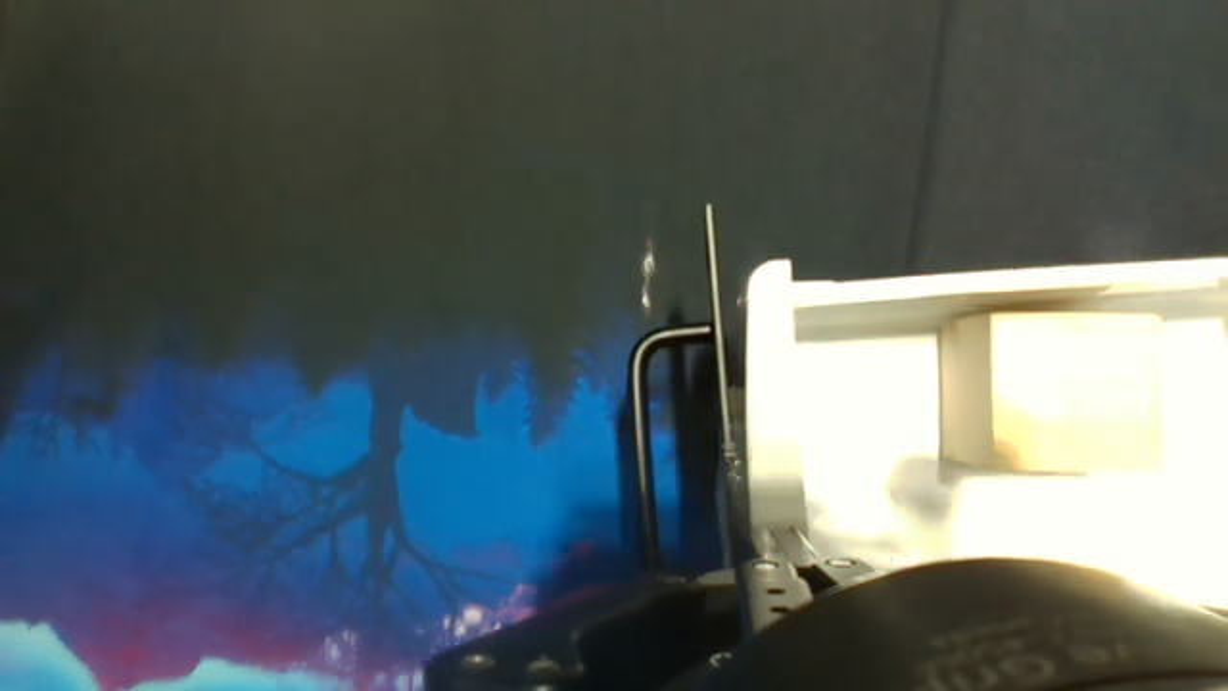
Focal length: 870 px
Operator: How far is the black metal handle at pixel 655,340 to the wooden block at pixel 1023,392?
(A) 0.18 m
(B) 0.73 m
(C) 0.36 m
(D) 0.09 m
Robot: A
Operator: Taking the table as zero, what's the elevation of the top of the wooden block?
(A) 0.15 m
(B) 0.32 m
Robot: A
